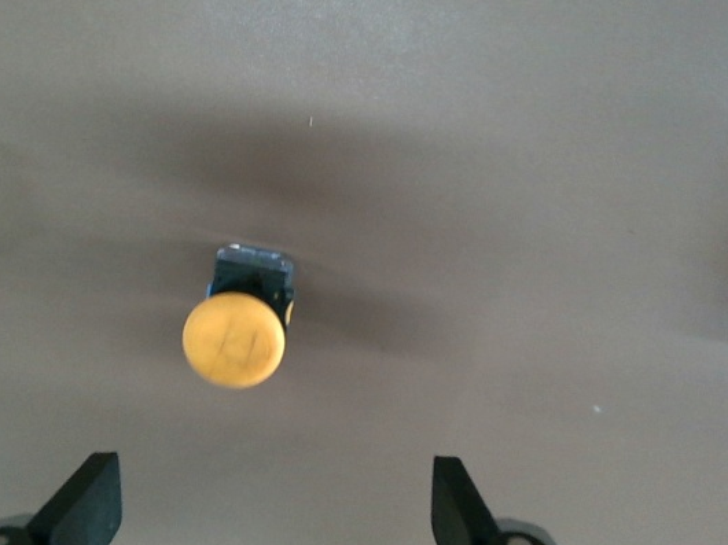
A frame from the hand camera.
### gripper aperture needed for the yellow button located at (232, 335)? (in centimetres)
About 3.9 centimetres across.

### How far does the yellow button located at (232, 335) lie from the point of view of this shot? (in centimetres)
The camera is 20.2 centimetres from the yellow button located at (232, 335).

